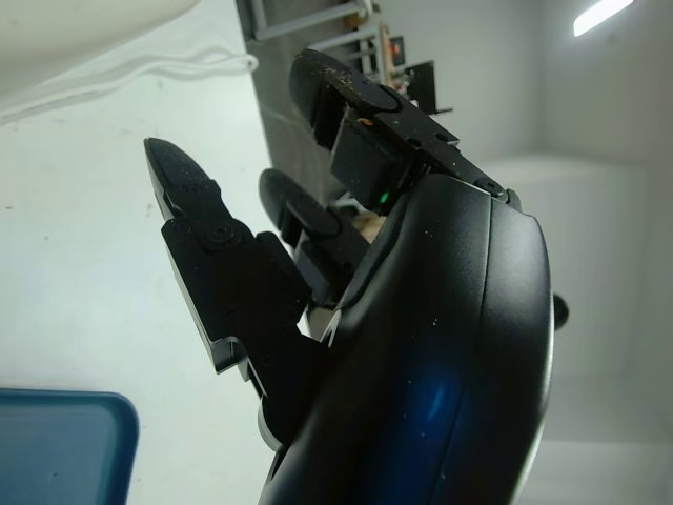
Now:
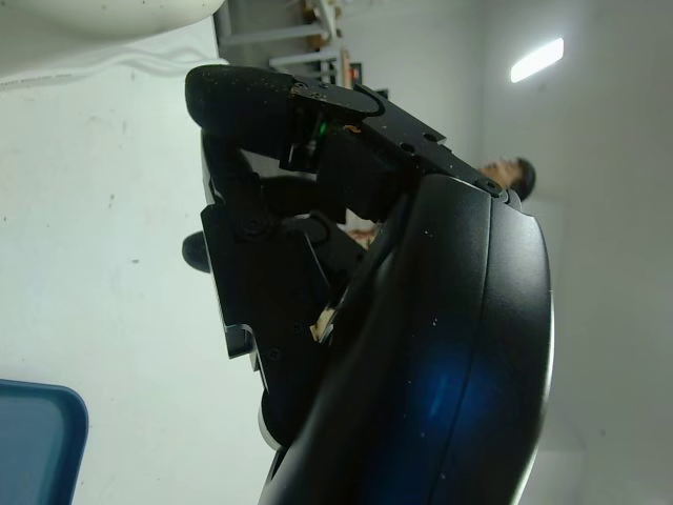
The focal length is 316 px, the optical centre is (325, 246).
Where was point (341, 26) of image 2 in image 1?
[377, 2]
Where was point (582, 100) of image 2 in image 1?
[659, 49]
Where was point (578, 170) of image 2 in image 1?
[661, 130]
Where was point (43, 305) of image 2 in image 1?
[90, 316]
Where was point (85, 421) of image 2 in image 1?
[136, 423]
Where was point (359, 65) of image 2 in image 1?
[400, 39]
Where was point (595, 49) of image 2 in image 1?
out of view
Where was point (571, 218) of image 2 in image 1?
[655, 185]
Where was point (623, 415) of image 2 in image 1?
out of view
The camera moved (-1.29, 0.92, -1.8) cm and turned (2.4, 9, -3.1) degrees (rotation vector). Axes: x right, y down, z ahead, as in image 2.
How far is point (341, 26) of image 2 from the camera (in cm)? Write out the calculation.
Same point in image 1: (377, 2)
Lens distortion: small
Without the rotation = (377, 2) rotated by (-2.4, -9, 3.1) degrees = (338, 28)
Shift in x = 338 - 341 = -3 px, too small to triangulate
Estimated depth ~ 284.9 cm
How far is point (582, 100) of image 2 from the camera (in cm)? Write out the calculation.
Same point in image 1: (659, 49)
Lens distortion: too large to triangulate
Estimated depth ~ 231.3 cm
